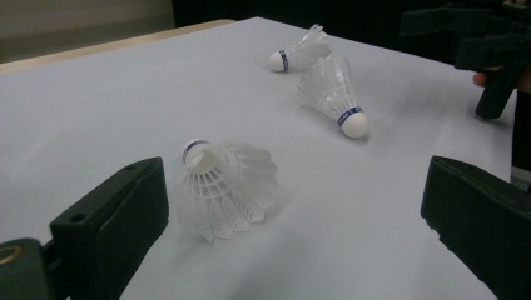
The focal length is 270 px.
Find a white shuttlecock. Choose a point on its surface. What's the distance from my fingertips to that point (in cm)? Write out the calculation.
Where the fingertips would meet: pixel (289, 168), depth: about 11.4 cm
White shuttlecock: pixel (297, 58), depth: about 36.3 cm
Ahead = object depth - fingertip depth = 36.3 - 11.4 = 24.9 cm
Right of the fingertips: about 3.3 cm
Down from the fingertips: about -13.1 cm
Total distance = sqrt(ahead^2 + right^2 + down^2) = sqrt(24.9^2 + 3.3^2 + (-13.1)^2) = 28.3 cm
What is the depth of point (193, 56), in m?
0.402
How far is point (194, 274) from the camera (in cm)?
14.9
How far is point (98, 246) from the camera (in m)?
0.058
